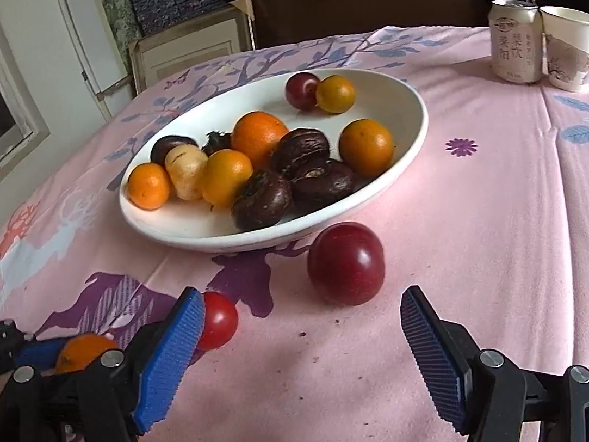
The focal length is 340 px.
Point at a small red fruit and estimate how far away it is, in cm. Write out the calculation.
Location: (345, 257)
Opposite edges: (346, 222), (346, 305)
Apparent size = 305 - 222 = 83 px
True size ≈ 3.9 cm
Depth = focal length × true size / apparent size = 340 × 3.9 / 83 = 16.0 cm
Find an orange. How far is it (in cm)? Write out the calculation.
Location: (366, 147)
Opposite edges: (349, 165), (386, 128)
Apparent size = √((386 - 349)² + (165 - 128)²) = 52 px
True size ≈ 3.4 cm
Depth = focal length × true size / apparent size = 340 × 3.4 / 52 = 22.2 cm
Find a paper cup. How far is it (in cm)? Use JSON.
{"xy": [566, 38], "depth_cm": 22.5}
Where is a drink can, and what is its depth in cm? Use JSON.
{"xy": [514, 22], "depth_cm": 25.6}
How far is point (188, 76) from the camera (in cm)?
60.5
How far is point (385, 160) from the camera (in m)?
0.204
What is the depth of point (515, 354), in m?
0.116
